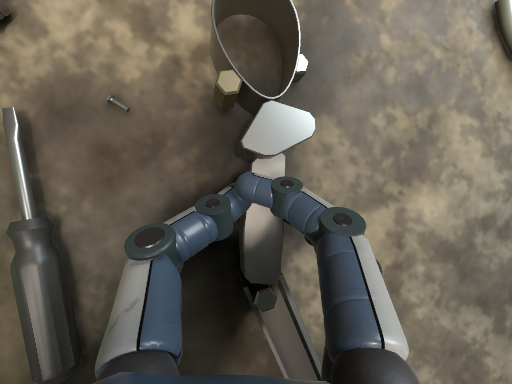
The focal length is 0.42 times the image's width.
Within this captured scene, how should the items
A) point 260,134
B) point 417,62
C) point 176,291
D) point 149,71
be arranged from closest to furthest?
1. point 176,291
2. point 260,134
3. point 149,71
4. point 417,62

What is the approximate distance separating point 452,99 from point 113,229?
23.5 cm

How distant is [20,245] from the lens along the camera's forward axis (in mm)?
108

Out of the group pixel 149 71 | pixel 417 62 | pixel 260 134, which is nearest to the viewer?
pixel 260 134

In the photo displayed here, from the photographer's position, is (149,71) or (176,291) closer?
(176,291)

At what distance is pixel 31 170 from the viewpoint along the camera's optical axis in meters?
0.122

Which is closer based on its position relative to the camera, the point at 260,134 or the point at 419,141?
the point at 260,134

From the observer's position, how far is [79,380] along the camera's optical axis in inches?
4.98

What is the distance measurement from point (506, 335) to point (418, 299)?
7.9cm

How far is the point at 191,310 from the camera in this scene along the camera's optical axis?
0.134 meters

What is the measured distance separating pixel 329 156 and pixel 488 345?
0.181m

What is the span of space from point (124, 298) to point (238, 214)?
0.055m

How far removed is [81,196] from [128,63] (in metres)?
0.079

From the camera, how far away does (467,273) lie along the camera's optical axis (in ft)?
0.524

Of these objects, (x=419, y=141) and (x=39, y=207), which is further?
(x=419, y=141)

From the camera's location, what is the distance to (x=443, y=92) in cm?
15.5

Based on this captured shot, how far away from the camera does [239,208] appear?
10.5cm

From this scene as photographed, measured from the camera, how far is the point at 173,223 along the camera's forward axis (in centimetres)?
8.7

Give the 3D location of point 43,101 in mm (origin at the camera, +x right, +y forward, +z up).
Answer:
(-115, 122, 49)

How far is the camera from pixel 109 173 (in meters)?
0.127

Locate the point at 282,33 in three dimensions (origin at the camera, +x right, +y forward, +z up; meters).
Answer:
(0.015, 0.130, 0.092)

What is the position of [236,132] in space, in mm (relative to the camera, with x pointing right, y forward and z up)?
(-12, 136, 36)

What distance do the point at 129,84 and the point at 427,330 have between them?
0.249 meters
